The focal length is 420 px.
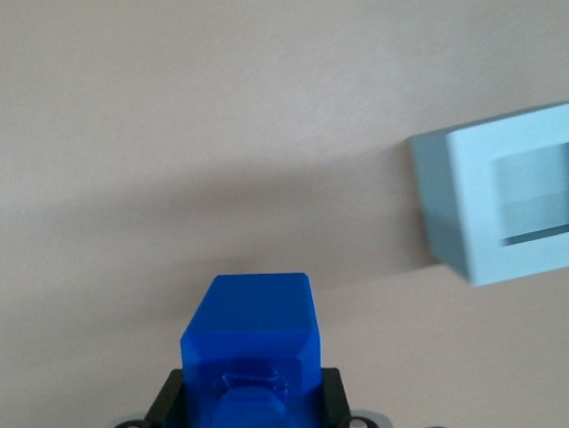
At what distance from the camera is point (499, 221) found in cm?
24.1

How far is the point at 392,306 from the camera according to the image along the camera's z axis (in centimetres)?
32.8

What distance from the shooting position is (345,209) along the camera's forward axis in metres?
0.317

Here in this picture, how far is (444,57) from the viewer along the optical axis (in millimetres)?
300

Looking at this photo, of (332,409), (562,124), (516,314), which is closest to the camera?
(332,409)

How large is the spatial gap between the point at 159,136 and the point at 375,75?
0.527 feet

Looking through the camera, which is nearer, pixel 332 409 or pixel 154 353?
pixel 332 409

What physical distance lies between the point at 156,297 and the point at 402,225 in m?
0.198

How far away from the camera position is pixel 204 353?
13.3 centimetres

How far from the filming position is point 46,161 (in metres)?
0.315

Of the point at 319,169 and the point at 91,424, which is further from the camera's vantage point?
the point at 91,424

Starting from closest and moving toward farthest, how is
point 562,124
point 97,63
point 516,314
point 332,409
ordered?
1. point 332,409
2. point 562,124
3. point 97,63
4. point 516,314

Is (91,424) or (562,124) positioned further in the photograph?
(91,424)

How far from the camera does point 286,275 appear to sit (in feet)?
0.655

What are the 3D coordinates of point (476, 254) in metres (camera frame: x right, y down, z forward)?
(0.110, 0.023, 0.241)

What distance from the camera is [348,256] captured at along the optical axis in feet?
1.058

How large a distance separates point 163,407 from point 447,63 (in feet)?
0.936

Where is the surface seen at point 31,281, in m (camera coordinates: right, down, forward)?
(-0.200, 0.053, 0.329)

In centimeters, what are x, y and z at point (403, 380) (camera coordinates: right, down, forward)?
(9.7, 13.5, 33.8)

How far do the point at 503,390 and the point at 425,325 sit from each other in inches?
3.50

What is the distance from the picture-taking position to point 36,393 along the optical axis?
1.131ft

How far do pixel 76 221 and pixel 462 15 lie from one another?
31.7 centimetres

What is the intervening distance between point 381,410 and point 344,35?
11.52 inches
